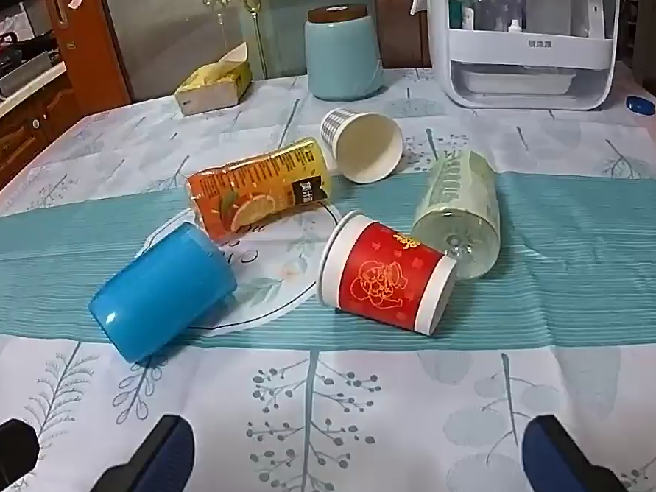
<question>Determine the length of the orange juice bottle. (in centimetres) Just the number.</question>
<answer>12.1</answer>
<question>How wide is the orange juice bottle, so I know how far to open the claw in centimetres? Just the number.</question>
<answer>5.5</answer>
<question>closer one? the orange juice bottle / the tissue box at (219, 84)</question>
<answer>orange juice bottle</answer>
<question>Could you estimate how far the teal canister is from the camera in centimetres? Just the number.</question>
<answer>53.8</answer>
